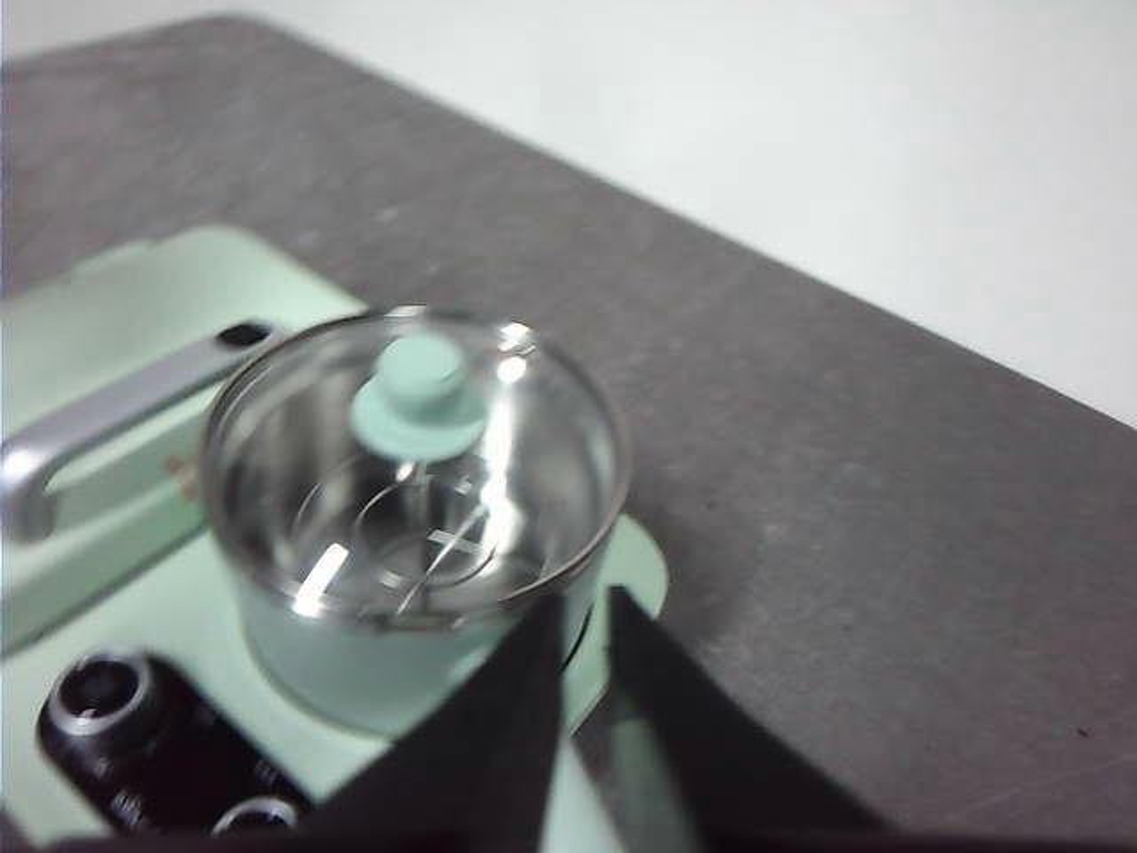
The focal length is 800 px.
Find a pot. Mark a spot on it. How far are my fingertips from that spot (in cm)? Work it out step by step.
Where the fingertips would meet: pixel (589, 616), depth ≈ 12.3 cm
Pot: pixel (432, 534), depth ≈ 35.4 cm
Forward = object depth − fingertip depth = 35.4 − 12.3 = 23.1 cm
Right of the fingertips ≈ -6.7 cm
Down from the fingertips ≈ 1.9 cm
Distance = √(forward² + right² + down²) = √(23.1² + (-6.7)² + 1.9²) = 24.1 cm
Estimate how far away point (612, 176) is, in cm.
75.8
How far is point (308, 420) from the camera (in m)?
0.339
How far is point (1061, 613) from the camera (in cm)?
46.9
